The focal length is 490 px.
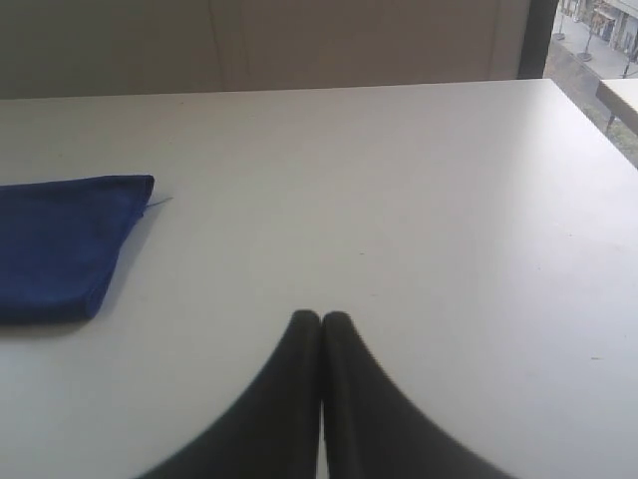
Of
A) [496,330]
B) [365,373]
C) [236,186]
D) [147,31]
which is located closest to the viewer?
[365,373]

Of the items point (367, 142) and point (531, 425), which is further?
point (367, 142)

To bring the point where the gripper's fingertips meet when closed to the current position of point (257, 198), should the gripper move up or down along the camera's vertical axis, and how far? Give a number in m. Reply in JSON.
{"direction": "up", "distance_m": 0.055}

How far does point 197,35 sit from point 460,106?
384mm

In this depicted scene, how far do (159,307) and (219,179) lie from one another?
0.607 feet

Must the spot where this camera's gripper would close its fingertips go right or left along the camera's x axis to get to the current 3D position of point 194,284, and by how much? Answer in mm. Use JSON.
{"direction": "left", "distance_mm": 95}

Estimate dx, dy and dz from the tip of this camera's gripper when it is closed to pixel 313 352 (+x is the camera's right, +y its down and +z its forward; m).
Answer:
(-0.002, -0.008, -0.025)

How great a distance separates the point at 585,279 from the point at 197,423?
0.917 ft

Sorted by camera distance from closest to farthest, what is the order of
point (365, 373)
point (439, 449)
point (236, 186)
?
point (439, 449) → point (365, 373) → point (236, 186)

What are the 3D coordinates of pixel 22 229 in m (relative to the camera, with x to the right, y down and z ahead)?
(-0.254, 0.008, 0.426)

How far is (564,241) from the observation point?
15.39 inches

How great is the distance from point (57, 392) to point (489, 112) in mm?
532

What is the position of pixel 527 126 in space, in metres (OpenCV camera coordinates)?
(0.241, -0.108, 0.567)

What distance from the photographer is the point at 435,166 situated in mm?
503

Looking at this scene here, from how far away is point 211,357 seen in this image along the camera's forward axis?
316 millimetres

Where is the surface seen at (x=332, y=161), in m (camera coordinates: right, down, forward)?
(0.016, -0.063, 0.526)

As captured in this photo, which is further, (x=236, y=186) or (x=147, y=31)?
(x=147, y=31)

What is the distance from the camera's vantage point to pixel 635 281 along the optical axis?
0.35m

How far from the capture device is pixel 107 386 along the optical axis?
0.30m

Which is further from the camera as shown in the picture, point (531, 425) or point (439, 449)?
point (531, 425)

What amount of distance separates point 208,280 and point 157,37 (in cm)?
48.5

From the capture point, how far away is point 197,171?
0.53 m

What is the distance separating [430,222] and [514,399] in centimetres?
17.6

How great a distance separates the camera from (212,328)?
0.34 metres

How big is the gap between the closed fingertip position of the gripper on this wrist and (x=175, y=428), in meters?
0.20

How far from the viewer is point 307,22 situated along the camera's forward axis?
2.302 ft

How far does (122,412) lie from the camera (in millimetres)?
287
